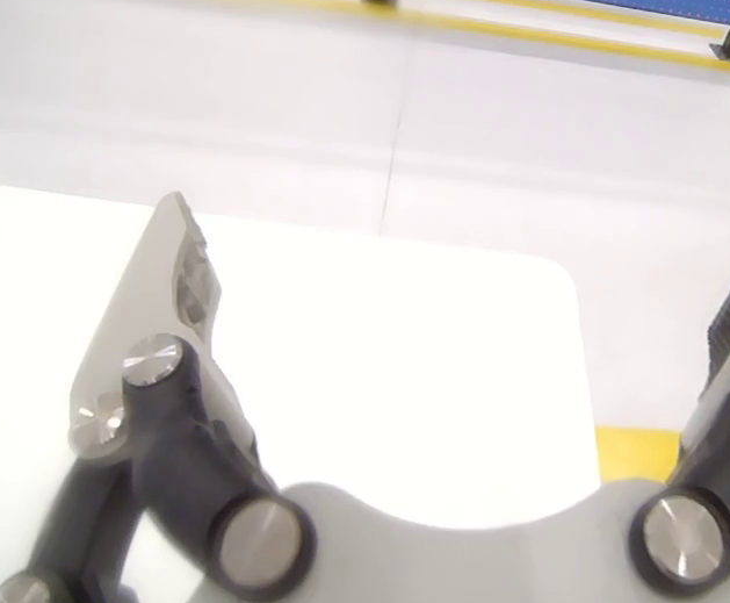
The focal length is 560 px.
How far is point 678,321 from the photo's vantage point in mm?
1163

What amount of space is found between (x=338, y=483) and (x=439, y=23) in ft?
5.880

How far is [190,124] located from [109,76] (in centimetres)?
33.4

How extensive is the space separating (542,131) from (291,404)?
1339 mm

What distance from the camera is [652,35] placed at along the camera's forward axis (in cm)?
182.2

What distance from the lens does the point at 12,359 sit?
434mm

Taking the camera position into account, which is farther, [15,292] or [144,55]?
[144,55]

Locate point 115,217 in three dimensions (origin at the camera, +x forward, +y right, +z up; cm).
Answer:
(50.6, -20.2, 7.0)

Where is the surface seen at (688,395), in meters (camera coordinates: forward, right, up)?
(1.070, 0.638, -0.203)

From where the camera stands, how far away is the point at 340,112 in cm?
155.5

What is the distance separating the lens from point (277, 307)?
0.457 m

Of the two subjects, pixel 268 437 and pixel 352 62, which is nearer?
pixel 268 437

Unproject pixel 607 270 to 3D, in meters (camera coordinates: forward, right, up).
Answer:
(1.244, 0.558, 0.057)

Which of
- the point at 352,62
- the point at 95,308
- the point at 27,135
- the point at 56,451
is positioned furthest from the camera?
the point at 352,62

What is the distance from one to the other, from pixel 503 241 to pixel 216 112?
2.815ft

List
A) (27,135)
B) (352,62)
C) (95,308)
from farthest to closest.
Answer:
1. (352,62)
2. (27,135)
3. (95,308)

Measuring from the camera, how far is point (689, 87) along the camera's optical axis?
5.354ft

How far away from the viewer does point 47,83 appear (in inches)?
64.40

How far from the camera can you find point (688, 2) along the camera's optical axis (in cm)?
174.3

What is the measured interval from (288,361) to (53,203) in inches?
9.95

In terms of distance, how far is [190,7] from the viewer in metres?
1.842

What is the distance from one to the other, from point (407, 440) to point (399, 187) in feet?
3.483

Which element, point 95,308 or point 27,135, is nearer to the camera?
point 95,308
